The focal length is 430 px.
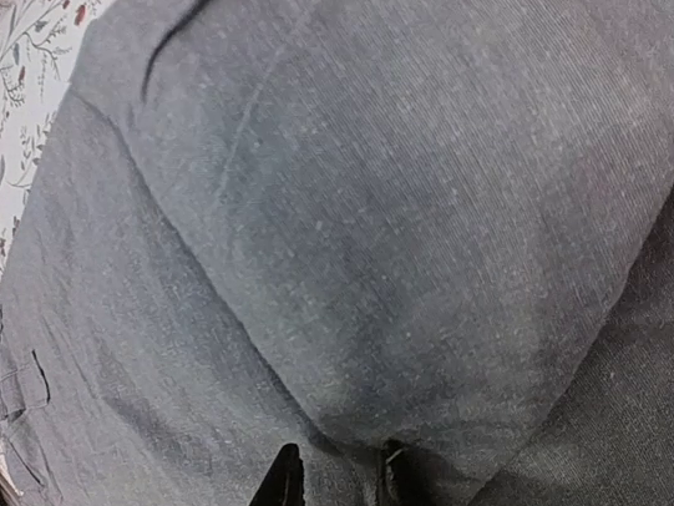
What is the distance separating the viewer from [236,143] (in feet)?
0.32

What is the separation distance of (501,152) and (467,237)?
1.7 cm

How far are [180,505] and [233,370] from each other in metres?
0.07

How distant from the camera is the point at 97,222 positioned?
0.443 feet

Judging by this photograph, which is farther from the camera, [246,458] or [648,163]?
[246,458]

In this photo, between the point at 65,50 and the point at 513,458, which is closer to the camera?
the point at 513,458

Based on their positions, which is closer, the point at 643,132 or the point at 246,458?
the point at 643,132

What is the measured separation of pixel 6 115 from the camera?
0.670 ft

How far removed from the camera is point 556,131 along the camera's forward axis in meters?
0.07

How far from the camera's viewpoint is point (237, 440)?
109 millimetres

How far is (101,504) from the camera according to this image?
168mm

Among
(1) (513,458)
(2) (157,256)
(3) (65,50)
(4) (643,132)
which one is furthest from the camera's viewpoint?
(3) (65,50)

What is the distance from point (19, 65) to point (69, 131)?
12.5 cm

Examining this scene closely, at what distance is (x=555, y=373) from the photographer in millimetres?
74

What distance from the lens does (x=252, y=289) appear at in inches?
4.03

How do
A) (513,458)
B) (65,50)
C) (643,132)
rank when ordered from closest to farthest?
(643,132), (513,458), (65,50)

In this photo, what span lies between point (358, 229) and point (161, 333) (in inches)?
2.96

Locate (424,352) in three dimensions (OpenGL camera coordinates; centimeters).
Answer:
(1.8, -2.0, -8.5)

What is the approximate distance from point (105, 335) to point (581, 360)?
0.492 ft

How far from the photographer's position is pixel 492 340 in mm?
78

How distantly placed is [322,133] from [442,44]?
0.03 m

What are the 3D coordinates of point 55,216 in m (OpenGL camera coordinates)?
(-0.117, 0.015, -0.149)

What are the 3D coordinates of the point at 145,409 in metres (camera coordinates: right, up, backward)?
(-0.066, -0.054, -0.130)
